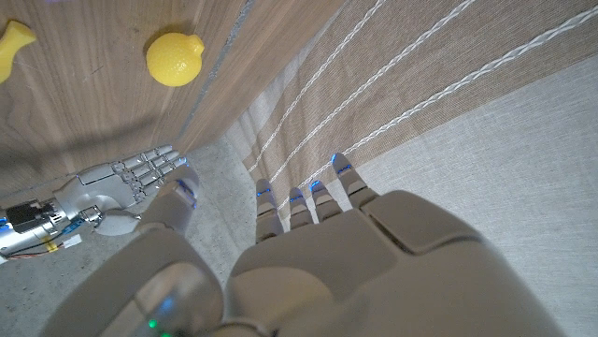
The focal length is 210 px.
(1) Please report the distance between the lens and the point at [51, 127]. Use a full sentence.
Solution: The range from the camera to the point at [51, 127] is 32.3 centimeters.
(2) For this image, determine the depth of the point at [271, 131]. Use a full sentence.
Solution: The z-distance from the camera to the point at [271, 131] is 77.6 centimeters.
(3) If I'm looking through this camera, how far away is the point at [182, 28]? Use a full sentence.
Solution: The distance from the camera to the point at [182, 28] is 28.4 centimeters.
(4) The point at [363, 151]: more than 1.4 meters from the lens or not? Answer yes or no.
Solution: no
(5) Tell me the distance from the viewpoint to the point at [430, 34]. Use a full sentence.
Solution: The point at [430, 34] sits 39.0 centimeters from the camera.
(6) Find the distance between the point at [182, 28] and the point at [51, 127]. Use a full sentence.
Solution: The distance separating the point at [182, 28] and the point at [51, 127] is roughly 25.4 centimeters.
